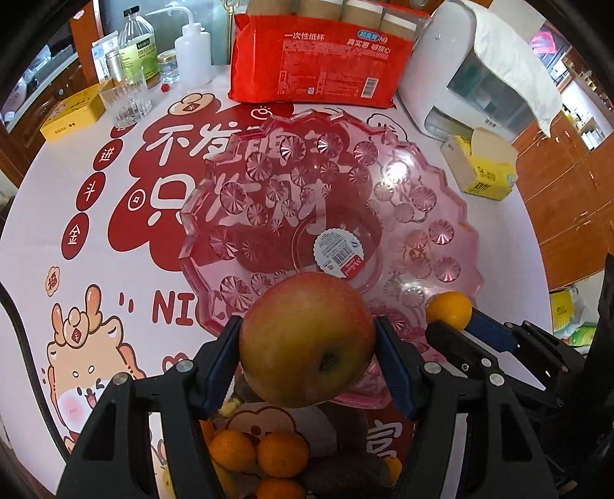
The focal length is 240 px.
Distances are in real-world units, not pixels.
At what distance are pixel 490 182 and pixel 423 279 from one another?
244 mm

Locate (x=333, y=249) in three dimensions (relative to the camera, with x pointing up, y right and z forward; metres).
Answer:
(0.011, 0.028, 0.238)

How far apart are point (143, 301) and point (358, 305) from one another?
20.4 cm

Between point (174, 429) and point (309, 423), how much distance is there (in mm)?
178

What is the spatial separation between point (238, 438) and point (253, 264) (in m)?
0.151

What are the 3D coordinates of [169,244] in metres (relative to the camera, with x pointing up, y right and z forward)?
(0.016, -0.139, 0.213)

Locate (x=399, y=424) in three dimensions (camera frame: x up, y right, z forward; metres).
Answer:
(-0.174, 0.100, 0.192)

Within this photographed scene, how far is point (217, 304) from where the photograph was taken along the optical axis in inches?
5.71

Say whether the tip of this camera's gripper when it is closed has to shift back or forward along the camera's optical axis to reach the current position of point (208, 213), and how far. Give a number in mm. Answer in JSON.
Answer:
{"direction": "forward", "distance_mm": 38}

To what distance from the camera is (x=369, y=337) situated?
0.096 meters

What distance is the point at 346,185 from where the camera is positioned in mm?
260

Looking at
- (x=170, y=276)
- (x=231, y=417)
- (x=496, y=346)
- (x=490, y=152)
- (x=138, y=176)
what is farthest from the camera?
(x=490, y=152)

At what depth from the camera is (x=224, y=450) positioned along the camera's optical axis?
5.23 inches

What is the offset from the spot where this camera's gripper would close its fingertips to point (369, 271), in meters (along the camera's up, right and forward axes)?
(0.024, 0.067, 0.109)

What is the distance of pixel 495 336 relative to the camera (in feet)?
0.398

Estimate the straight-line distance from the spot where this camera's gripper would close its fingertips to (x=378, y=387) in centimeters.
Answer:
7.8

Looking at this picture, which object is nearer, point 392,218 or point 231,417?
point 231,417

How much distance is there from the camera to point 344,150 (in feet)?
0.791

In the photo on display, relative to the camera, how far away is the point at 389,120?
346 mm

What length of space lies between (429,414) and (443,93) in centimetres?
40.5

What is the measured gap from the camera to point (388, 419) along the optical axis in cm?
19.3

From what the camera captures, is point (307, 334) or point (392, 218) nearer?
point (307, 334)

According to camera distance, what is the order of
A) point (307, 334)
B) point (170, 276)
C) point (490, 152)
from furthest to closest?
point (490, 152), point (170, 276), point (307, 334)

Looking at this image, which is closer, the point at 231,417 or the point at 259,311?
the point at 259,311

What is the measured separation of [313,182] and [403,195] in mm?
104

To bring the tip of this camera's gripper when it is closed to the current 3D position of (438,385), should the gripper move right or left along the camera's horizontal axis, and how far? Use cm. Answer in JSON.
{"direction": "right", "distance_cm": 4.4}

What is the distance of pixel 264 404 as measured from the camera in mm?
182
